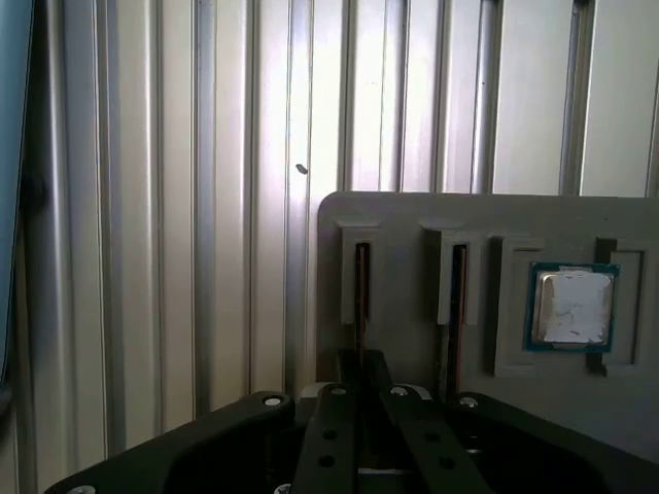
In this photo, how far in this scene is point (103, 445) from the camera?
18.2cm

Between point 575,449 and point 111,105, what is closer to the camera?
point 575,449

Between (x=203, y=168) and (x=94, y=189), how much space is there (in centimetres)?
4.7

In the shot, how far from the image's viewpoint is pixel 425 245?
16.8 centimetres

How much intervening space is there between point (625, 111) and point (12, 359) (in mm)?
289

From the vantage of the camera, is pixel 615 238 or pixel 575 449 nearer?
pixel 575 449

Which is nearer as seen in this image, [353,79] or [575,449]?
[575,449]

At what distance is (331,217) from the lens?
0.549ft

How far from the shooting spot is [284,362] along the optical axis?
0.594 feet

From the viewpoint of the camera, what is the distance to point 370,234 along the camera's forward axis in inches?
6.00

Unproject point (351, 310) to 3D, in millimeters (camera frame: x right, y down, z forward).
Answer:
(9, 23, 163)

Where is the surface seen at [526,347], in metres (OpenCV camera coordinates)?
(0.081, 0.039, 0.167)

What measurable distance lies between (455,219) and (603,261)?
0.064 m

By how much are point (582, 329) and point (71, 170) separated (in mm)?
222

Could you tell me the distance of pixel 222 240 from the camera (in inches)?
6.89

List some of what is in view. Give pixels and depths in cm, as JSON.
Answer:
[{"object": "grey plastic holder", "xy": [412, 211], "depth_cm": 16.7}, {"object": "ram", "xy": [363, 288], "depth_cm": 16.0}]

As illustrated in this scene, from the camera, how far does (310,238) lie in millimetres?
176

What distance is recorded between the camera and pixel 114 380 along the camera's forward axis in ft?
0.589
